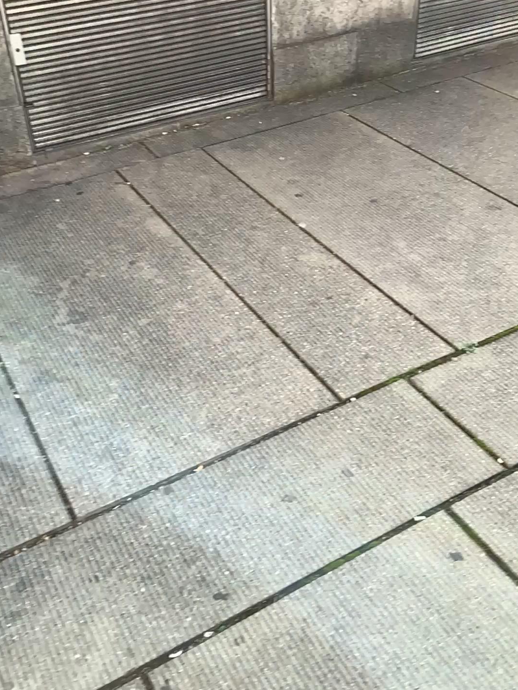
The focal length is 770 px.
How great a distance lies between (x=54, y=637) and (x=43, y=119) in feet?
7.58

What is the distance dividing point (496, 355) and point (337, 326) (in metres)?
0.47

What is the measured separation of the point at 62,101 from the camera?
3.21 metres

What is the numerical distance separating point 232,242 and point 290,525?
1233 mm

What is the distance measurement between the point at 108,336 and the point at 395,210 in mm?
1202

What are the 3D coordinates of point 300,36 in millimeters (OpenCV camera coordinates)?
(202, -1480, 3624)

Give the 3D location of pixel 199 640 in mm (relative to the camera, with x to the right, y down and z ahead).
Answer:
(-118, 587, 1552)

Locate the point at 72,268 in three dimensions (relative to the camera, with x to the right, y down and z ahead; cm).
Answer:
(-64, -26, 262)

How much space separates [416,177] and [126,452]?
1752 mm

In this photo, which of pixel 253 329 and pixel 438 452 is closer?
pixel 438 452

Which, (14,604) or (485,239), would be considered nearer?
(14,604)

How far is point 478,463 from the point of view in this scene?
1.87 metres

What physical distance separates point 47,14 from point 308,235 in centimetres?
139

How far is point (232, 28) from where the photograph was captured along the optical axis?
3446mm

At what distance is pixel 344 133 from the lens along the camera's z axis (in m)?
3.39

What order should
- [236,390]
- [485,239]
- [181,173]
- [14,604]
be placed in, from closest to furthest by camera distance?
[14,604] < [236,390] < [485,239] < [181,173]

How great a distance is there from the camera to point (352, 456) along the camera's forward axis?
6.25 ft

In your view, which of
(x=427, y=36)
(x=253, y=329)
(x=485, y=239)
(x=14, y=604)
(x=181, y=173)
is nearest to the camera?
(x=14, y=604)

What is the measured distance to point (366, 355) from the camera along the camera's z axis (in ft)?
7.22

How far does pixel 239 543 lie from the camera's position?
5.65ft

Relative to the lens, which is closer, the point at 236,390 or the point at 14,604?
the point at 14,604

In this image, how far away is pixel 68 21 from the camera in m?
3.04

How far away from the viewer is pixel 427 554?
1677 mm
